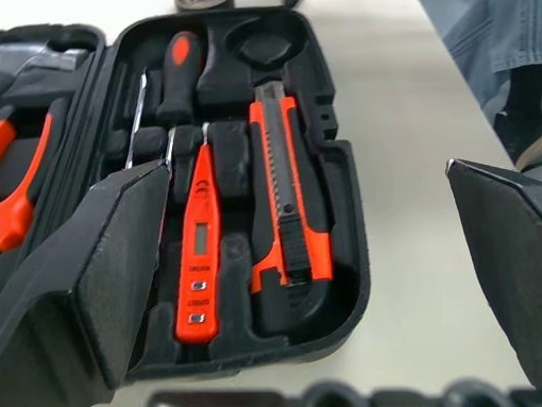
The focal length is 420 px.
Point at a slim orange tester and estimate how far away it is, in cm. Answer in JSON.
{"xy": [198, 259], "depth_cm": 18.6}
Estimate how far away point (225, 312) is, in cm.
17.0
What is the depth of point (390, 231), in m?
0.212
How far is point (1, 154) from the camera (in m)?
0.232
